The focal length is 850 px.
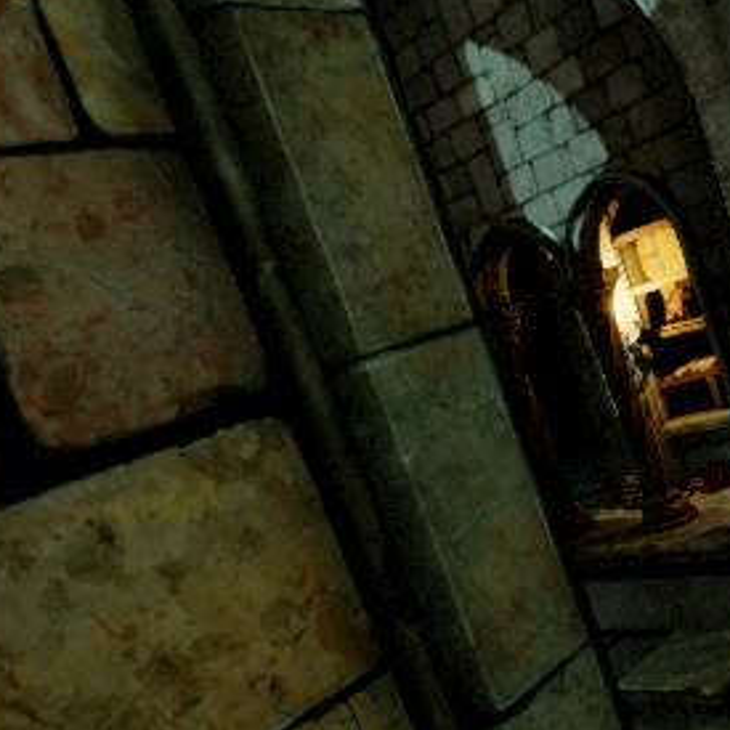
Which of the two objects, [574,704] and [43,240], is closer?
[43,240]

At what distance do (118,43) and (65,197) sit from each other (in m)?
0.40

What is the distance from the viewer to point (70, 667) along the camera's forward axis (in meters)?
1.75

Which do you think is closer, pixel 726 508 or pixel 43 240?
pixel 43 240

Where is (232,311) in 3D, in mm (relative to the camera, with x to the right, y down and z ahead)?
(-281, -111, 2109)

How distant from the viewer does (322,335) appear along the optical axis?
2109 mm

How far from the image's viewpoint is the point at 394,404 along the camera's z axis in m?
2.12

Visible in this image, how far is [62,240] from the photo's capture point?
6.38 ft

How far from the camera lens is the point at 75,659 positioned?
5.78 ft

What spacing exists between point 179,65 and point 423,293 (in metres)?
0.74

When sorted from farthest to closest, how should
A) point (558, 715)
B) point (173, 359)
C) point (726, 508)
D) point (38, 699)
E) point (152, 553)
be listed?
point (726, 508)
point (558, 715)
point (173, 359)
point (152, 553)
point (38, 699)

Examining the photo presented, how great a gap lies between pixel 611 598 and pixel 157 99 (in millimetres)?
4996

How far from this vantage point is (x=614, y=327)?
5.66 m

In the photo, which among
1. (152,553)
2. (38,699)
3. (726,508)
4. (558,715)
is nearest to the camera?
(38,699)

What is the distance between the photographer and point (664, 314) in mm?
9474

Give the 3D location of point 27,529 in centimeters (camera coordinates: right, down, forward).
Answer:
(-61, 32, 178)

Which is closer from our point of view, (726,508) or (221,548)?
(221,548)

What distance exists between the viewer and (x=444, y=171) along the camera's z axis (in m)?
6.46

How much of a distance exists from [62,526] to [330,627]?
0.63 metres

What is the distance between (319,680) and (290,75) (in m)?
1.43

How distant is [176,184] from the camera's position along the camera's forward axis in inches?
83.1

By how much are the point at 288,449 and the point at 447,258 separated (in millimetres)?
667

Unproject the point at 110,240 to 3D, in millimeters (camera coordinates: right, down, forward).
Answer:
(-507, -250, 1997)
